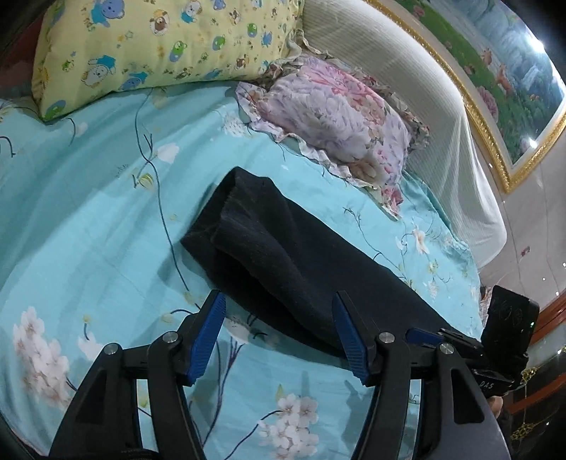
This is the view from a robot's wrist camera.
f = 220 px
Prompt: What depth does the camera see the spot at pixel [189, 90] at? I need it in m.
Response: Maybe 0.267m.

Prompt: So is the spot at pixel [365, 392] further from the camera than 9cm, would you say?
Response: yes

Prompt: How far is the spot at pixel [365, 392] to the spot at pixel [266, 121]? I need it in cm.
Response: 44.8cm

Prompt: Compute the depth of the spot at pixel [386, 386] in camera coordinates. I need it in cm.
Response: The spot at pixel [386, 386] sits about 5.0cm away.

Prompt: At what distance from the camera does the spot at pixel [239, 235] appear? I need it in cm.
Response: Looks like 14.9cm.

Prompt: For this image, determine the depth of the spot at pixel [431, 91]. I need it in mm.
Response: 366mm or so.

